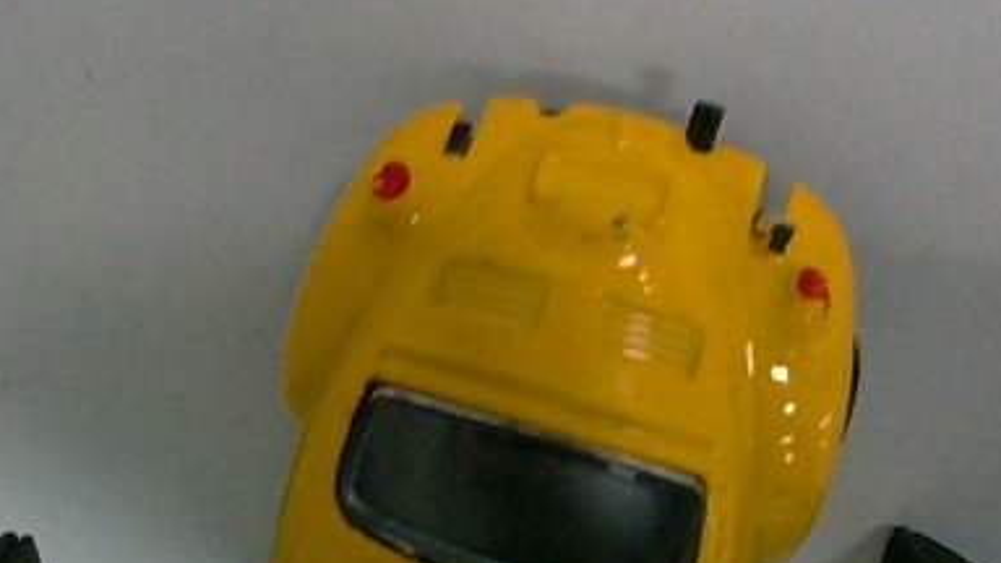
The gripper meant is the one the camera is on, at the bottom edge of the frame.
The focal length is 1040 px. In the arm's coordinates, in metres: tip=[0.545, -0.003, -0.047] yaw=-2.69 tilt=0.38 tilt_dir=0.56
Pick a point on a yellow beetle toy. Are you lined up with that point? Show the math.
Yellow beetle toy: at (551, 543)
Going straight down, the gripper lands at: (442, 541)
Gap right in the image ≈ 0.012 m
Gap up in the image ≈ 0.018 m
Image right, in the arm's axes = (cos(yaw), sin(yaw)) = (cos(-2.69), sin(-2.69)) = (-0.900, -0.436)
Image up, in the arm's axes = (-sin(yaw), cos(yaw)) = (0.436, -0.900)
Move = gap right × image right + gap up × image up = 0.012 × (-0.900, -0.436) + 0.018 × (0.436, -0.900) = (-0.003, -0.021) m
Goal = tip + move = (0.545, -0.003) + (-0.003, -0.021) = (0.542, -0.024) m
Distance to move = √((-0.003)² + (-0.021)²) = 0.021 m
Lined up (within 0.02 m)? 0.021 ≥ 0.02, so no
